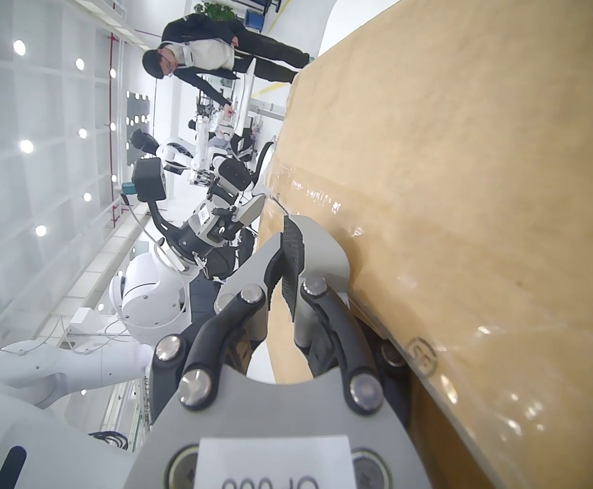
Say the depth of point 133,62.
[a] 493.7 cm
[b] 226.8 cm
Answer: a
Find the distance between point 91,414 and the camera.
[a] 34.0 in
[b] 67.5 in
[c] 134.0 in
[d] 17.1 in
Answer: c
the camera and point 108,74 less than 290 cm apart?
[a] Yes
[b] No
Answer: b
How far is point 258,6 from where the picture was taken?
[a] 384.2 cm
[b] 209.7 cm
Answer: a
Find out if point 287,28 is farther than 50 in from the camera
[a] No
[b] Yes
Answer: b
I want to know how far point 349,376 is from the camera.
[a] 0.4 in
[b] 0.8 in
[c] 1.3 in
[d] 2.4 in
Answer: d
